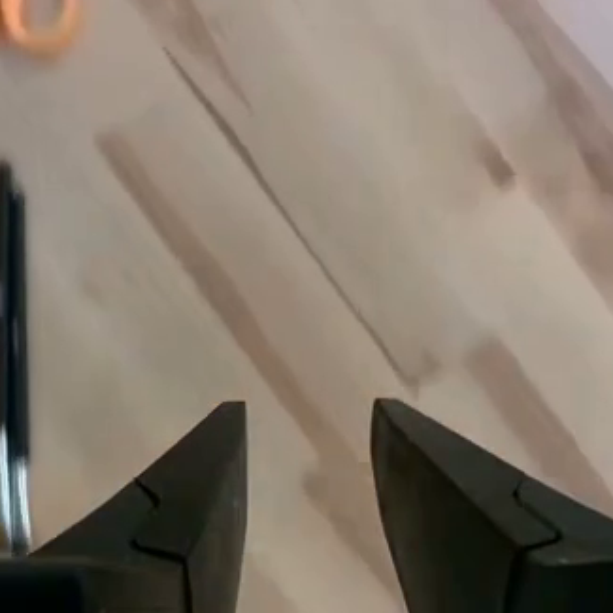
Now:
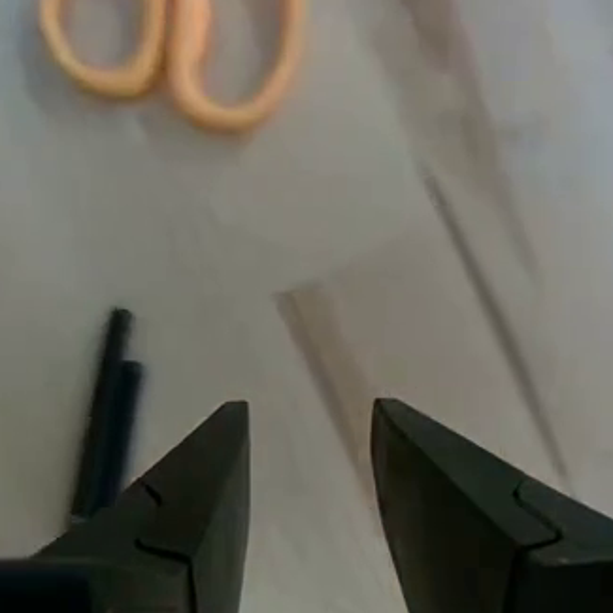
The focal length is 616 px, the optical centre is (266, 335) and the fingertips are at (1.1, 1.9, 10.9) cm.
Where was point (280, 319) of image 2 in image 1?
[101, 154]
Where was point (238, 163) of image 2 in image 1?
[56, 67]
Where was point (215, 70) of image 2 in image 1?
[30, 11]
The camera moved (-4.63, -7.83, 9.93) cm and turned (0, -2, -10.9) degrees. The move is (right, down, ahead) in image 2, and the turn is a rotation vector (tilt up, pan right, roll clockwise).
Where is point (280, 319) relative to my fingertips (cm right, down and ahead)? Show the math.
Match in image 1: (101, 154)
Lens distortion: small
Without the rotation = (101, 154) rotated by (0, 2, 10.9) degrees = (160, 130)
Parallax in y = 130 - 319 = -189 px
Pixels from centre = 130 - 335 = -205 px
Depth = (focal length * move down - pixels from centre * move ahead) / parallax = (616 * (-7.83) - (-205) * 9.93) / (-189) = (-4823.28 - (-2035.65)) / (-189) = -2787.63 / (-189) = 14.7 cm
Right of the camera = (x - centre x) * depth / focal length = (280 - 266) * 14.7 / 616 = 0.3 cm
Down from the camera = (y - centre y) * depth / focal length = (319 - 335) * 14.7 / 616 = -0.4 cm
Offset = (right, down, depth) - fingertips = (0.3, -0.4, 14.7) - (1.1, 1.9, 10.9) = (-0.8, -2.3, 3.8) cm
Between the fingers? no
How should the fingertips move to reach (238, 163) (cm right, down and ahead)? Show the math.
Match in image 1: (56, 67)
Lens distortion: small
Without the rotation = (56, 67) rotated by (0, 2, 10.9) degrees = (133, 37)
Parallax in y = 37 - 163 = -126 px
Pixels from centre = 37 - 335 = -298 px
Depth = (focal length * move down - pixels from centre * move ahead) / parallax = (616 * (-7.83) - (-298) * 9.93) / (-126) = (-4823.28 - (-2959.14)) / (-126) = -1864.14 / (-126) = 14.8 cm
Right of the camera = (x - centre x) * depth / focal length = (238 - 266) * 14.8 / 616 = -0.7 cm
Down from the camera = (y - centre y) * depth / focal length = (163 - 335) * 14.8 / 616 = -4.1 cm
Offset = (right, down, depth) - fingertips = (-0.7, -4.1, 14.8) - (1.1, 1.9, 10.9) = (-1.8, -6.0, 3.9) cm
Between the fingers? no
